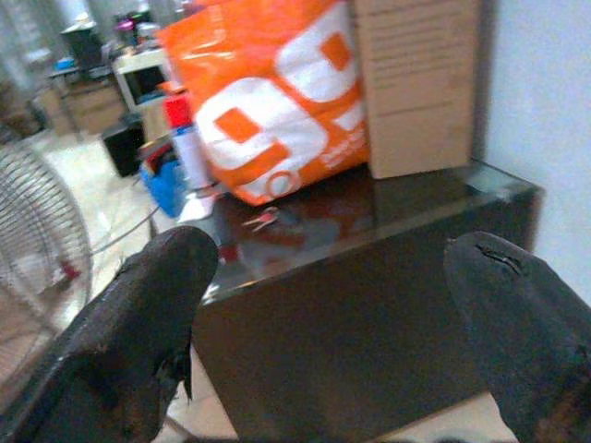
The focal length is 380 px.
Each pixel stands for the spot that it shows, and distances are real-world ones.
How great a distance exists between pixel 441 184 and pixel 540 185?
148 millimetres

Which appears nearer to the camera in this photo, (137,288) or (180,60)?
(137,288)

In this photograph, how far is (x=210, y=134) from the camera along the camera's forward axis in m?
0.593

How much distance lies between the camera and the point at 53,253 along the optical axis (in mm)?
512

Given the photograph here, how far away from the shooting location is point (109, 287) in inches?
2.81

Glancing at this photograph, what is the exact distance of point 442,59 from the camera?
0.533m

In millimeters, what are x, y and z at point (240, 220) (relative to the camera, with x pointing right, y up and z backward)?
(-93, 1, -612)

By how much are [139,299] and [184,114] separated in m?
0.634

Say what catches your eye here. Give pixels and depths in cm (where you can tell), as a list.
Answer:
- cardboard box (416, 83): 55.3 cm
- black cabinet (369, 315)

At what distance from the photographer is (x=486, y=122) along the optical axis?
637 millimetres

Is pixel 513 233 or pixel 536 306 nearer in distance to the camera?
pixel 536 306

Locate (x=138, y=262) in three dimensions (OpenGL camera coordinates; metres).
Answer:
(-0.033, -0.008, -0.077)

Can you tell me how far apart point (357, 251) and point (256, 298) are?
146mm

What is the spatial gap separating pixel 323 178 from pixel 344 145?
7.0 cm

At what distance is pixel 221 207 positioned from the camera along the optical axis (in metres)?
0.662

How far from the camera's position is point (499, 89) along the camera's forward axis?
0.596 metres

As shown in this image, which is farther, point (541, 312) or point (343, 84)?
point (343, 84)

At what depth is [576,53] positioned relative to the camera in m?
0.480
